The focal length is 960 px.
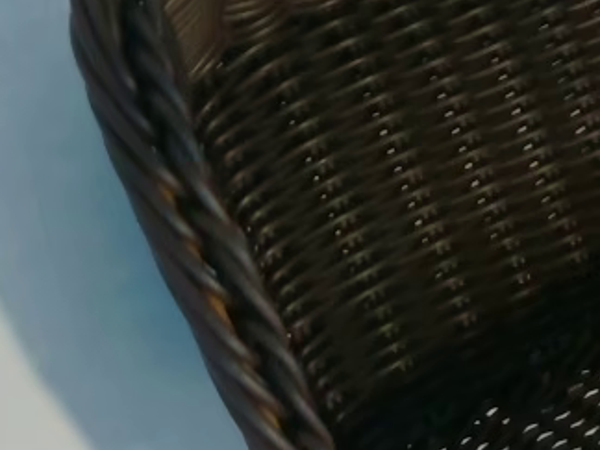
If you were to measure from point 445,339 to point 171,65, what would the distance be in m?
0.159

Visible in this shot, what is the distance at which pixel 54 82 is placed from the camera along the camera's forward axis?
27.3 centimetres

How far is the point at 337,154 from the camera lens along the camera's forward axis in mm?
296

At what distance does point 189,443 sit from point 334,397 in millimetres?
46

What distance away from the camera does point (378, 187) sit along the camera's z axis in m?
0.302

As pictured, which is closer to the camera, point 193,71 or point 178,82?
point 178,82

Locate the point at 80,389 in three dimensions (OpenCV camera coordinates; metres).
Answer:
(-0.063, 0.047, 0.287)

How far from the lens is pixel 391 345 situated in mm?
309

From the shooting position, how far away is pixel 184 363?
299 mm

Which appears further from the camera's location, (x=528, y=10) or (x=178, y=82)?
(x=528, y=10)

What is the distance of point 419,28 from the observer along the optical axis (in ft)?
0.990

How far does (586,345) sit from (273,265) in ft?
0.386

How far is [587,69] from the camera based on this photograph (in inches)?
12.72

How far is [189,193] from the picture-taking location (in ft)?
0.638

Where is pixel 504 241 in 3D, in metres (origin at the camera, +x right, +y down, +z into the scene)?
(0.069, 0.006, 0.320)

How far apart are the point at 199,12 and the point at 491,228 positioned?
0.432ft

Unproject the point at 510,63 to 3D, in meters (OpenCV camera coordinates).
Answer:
(0.070, -0.054, 0.313)

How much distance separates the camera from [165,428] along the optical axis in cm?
29.9

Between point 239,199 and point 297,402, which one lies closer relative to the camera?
point 297,402

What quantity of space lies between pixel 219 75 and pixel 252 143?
2.2cm

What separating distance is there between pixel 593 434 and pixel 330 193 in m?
0.109
